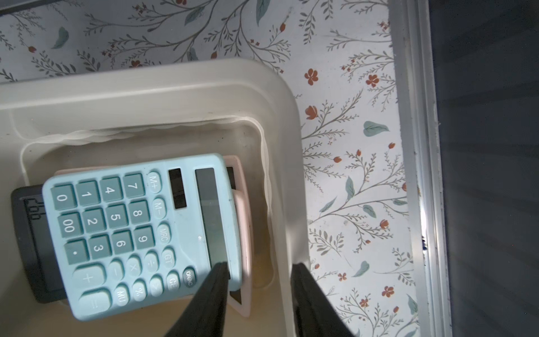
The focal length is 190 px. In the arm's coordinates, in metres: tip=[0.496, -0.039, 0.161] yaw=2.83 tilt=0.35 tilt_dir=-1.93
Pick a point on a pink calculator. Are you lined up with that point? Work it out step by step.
Pink calculator: at (246, 221)
Where the gripper would land: (260, 192)
Gap right in the picture ≈ -0.013 m
Gap up in the picture ≈ -0.005 m
Picture right, in the arm's axes = (cos(yaw), sin(yaw)) = (cos(2.83), sin(2.83)) = (-0.952, 0.307)
Picture up, in the arm's axes = (-sin(yaw), cos(yaw)) = (-0.307, -0.952)
Move = gap right · picture right + gap up · picture up = -0.013 · (-0.952, 0.307) + (-0.005) · (-0.307, -0.952) = (0.014, 0.001) m
New position = tip + move = (0.496, -0.039) + (0.014, 0.001) = (0.510, -0.038) m
Distance to move = √(0.014² + 0.001²) = 0.014 m
Lined up (within 0.02 m)? 0.014 < 0.02, so yes
